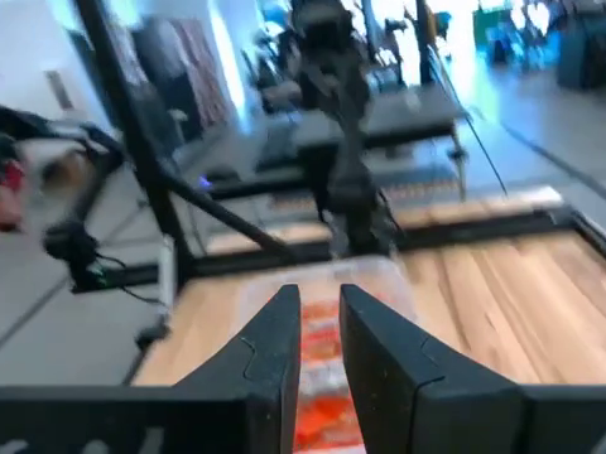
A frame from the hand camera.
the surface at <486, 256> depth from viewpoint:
71.2 cm
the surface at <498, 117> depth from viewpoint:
430.0 cm
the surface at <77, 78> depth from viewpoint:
401.9 cm
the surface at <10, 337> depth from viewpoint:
233.9 cm
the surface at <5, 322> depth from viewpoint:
249.7 cm
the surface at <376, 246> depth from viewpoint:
76.6 cm
